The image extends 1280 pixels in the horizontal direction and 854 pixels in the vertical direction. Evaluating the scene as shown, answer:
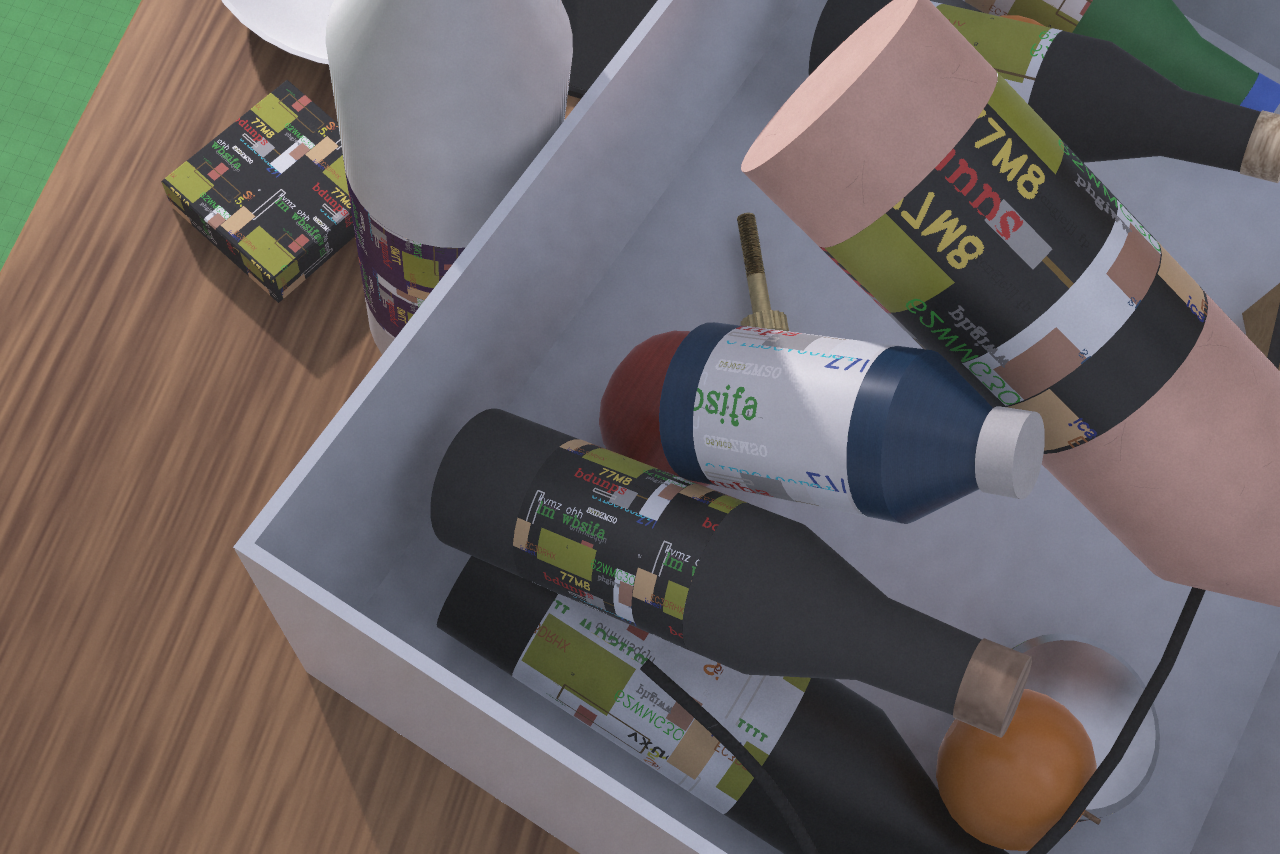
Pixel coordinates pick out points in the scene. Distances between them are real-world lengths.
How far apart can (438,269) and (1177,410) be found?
29.1 centimetres

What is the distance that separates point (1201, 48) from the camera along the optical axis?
773 mm

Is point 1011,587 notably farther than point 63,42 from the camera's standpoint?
No

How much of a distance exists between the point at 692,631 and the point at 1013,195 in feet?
0.62

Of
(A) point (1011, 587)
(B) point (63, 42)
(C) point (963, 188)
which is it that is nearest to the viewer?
(C) point (963, 188)

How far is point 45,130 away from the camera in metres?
1.53

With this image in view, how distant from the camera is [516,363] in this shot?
65.9cm

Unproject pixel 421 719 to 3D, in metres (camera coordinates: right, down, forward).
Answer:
(-0.085, 0.114, 0.548)

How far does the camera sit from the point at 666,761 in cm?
59.9

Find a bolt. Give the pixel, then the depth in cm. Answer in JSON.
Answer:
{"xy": [757, 279], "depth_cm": 72.5}

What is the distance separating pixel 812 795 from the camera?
0.58 m

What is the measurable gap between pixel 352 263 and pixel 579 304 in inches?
4.68

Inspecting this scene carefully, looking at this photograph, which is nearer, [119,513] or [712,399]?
[712,399]

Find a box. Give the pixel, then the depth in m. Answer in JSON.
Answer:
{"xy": [270, 191], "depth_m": 0.702}

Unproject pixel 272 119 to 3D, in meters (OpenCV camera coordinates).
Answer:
(-0.187, -0.156, 0.716)

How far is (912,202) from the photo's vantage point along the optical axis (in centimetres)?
47.7

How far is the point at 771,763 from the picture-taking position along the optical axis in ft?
1.92

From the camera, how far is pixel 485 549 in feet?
1.81

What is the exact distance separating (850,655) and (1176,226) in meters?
0.41
